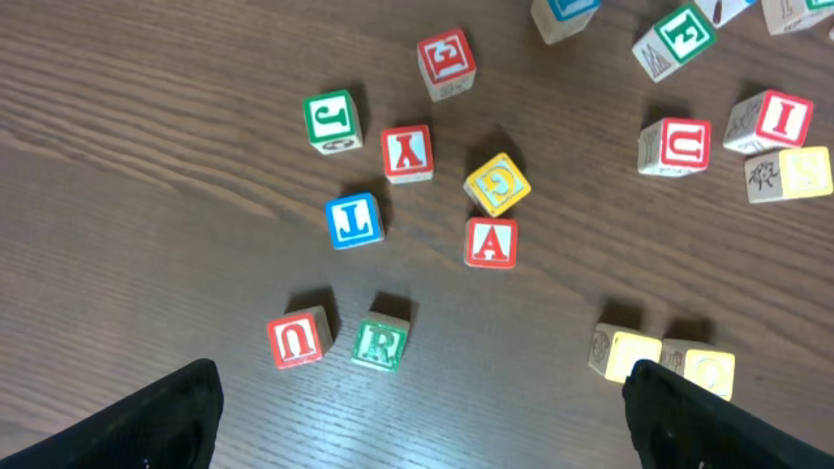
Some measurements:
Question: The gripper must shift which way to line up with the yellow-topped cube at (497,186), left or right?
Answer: Right.

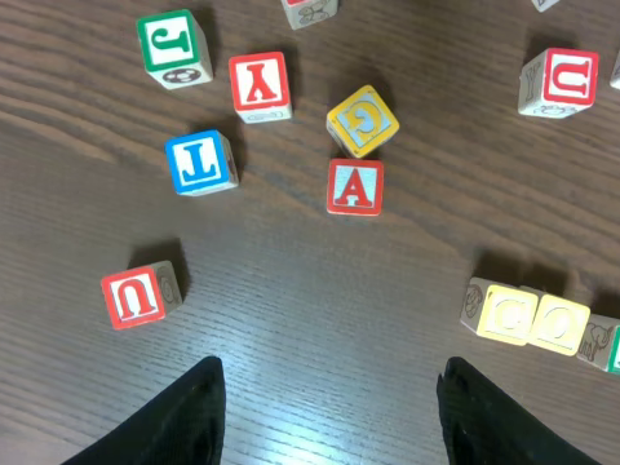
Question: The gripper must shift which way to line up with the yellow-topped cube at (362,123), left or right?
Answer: Right.

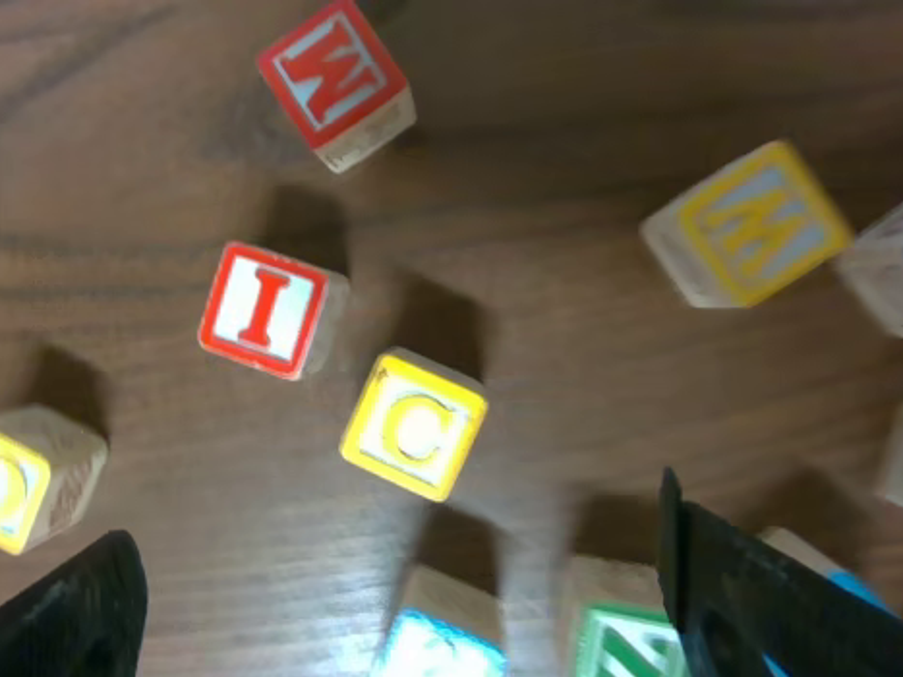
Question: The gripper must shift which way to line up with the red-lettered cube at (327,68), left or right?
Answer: Left.

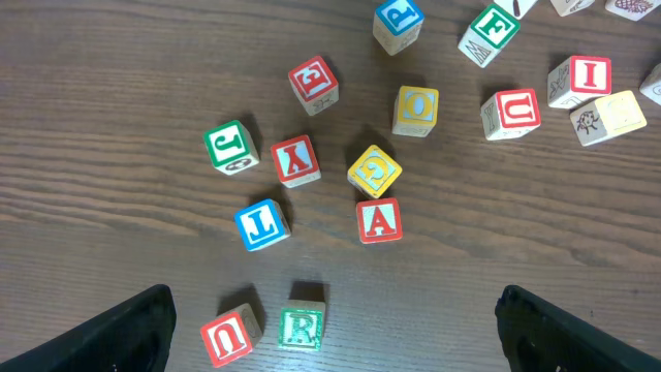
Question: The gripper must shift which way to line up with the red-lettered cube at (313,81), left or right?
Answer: Left.

